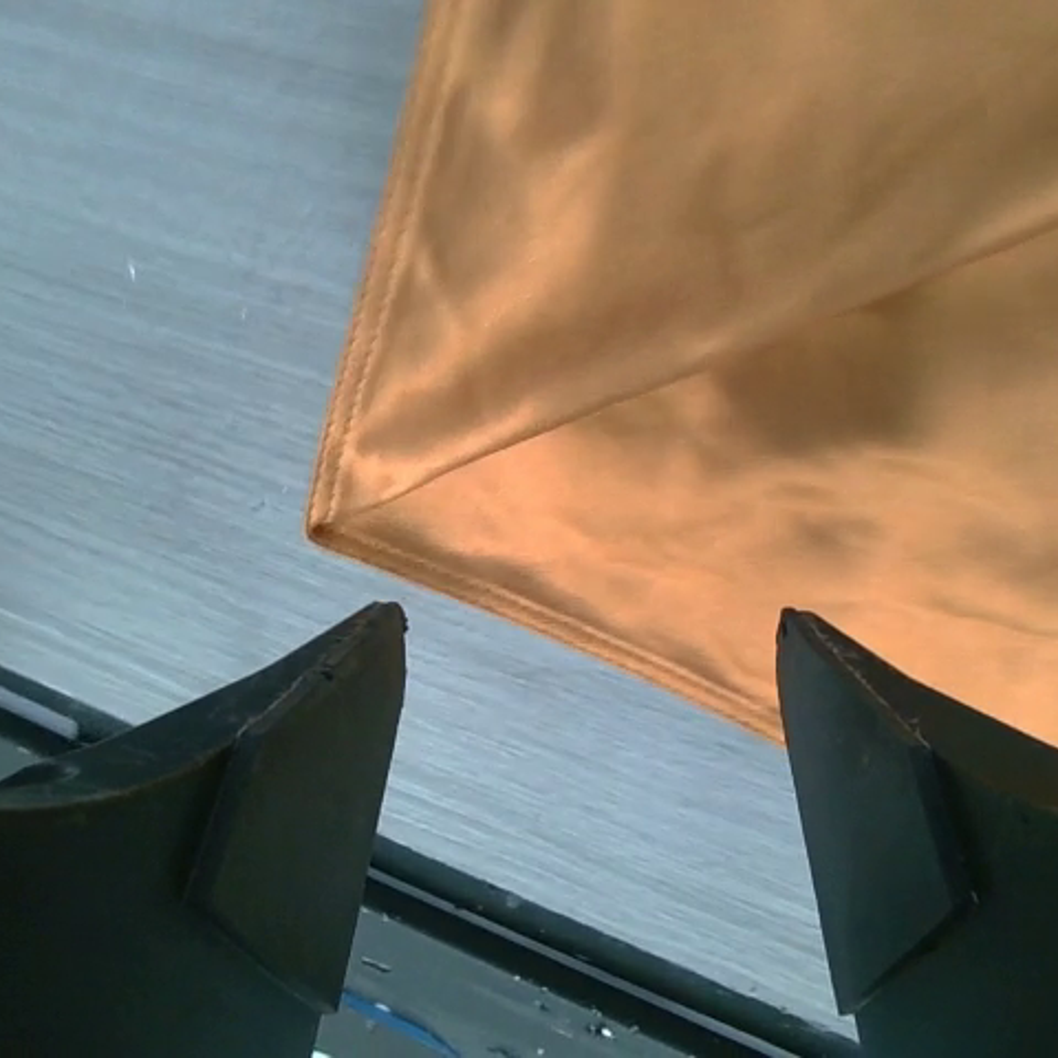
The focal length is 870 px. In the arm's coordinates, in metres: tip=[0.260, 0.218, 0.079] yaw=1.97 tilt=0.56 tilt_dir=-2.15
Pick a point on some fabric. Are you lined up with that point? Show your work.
Fabric: pixel (880, 318)
Spot straight below the gripper: (682, 497)
Offset right in the image ≈ 0.040 m
Offset up in the image ≈ 0.046 m
Image right, in the arm's axes = (cos(yaw), sin(yaw)) = (cos(1.97), sin(1.97)) = (-0.389, 0.921)
Image up, in the arm's axes = (-sin(yaw), cos(yaw)) = (-0.921, -0.389)
Move = offset right × image right + offset up × image up = 0.040 × (-0.389, 0.921) + 0.046 × (-0.921, -0.389) = (-0.058, 0.019) m
Goal = tip + move = (0.260, 0.218) + (-0.058, 0.019) = (0.202, 0.237) m
Length of the move = √((-0.058)² + 0.019²) = 0.061 m
Lined up (within 0.02 m)? 0.061 ≥ 0.02, so no
